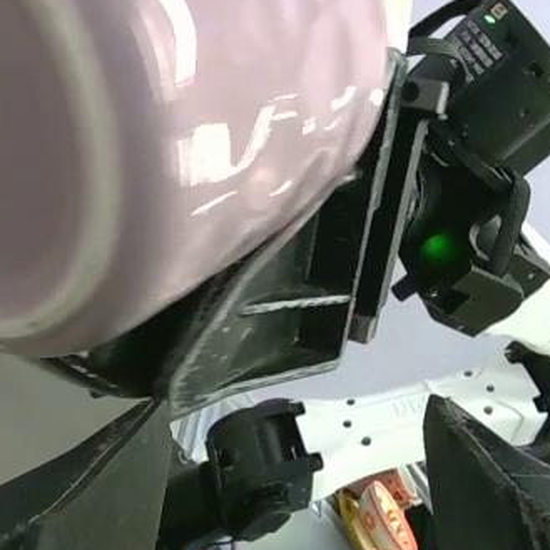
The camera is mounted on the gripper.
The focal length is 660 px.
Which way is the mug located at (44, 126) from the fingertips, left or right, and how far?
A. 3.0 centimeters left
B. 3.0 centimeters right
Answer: A. 3.0 centimeters left
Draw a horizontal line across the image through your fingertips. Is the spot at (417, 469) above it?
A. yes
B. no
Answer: B. no
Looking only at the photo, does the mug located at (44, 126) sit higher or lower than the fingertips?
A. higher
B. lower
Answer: A. higher
